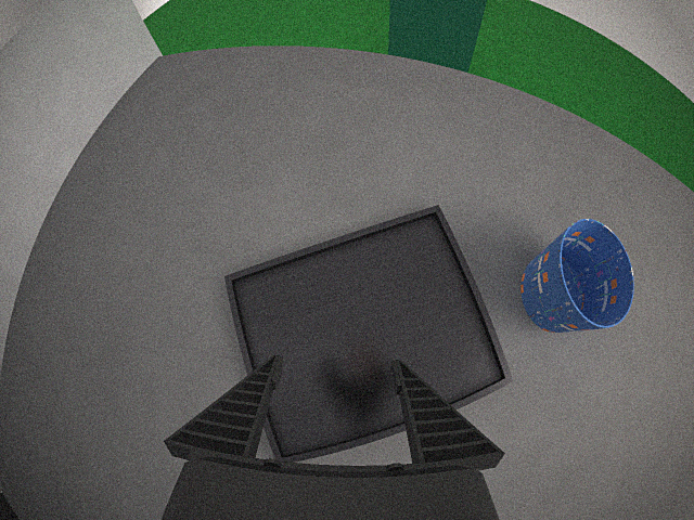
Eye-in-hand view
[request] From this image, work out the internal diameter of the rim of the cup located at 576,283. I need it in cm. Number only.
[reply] 9.4
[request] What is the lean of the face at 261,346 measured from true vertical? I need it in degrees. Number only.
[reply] 90
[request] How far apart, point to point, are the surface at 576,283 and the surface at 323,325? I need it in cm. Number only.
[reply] 27.6
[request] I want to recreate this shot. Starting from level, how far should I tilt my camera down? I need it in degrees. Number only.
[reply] 71
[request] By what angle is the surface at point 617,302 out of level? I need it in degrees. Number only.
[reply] 86
